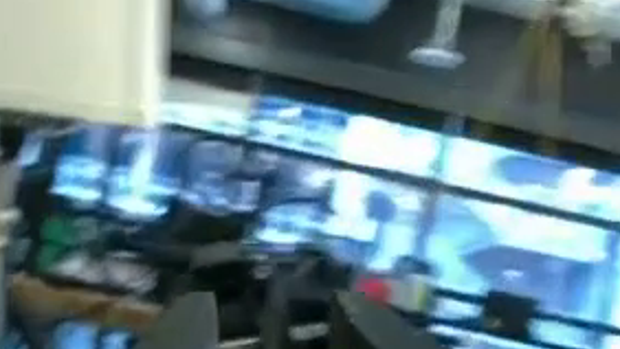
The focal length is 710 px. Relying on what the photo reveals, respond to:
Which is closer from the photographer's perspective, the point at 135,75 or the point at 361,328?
the point at 361,328

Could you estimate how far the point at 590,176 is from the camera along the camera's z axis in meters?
4.915

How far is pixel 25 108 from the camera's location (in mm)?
570

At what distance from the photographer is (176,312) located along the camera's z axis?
95 millimetres

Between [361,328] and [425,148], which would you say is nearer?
[361,328]

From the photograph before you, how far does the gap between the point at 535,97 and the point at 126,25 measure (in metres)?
4.535

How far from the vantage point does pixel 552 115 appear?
15.931 ft

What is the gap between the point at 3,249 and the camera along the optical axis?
0.646 meters

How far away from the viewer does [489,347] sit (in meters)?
4.767

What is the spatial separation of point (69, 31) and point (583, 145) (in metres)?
4.726

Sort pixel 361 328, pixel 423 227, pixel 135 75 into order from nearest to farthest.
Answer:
pixel 361 328, pixel 135 75, pixel 423 227

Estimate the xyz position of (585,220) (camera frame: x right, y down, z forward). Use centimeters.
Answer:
(177.4, 30.9, 490.5)

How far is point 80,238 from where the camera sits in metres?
2.588

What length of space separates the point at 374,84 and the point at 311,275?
3.990 meters

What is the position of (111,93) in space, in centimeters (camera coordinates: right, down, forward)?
(-17.3, -7.0, 60.8)

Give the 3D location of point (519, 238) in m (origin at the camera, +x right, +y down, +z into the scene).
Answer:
(1.347, 0.423, 4.856)

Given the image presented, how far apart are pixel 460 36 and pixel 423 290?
5.474ft

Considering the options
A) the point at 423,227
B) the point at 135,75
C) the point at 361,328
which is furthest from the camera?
the point at 423,227

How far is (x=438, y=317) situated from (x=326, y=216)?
98.3cm

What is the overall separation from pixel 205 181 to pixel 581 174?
8.035 ft

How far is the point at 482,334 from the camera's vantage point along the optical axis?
4.778m

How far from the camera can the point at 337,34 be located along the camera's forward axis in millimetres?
4768
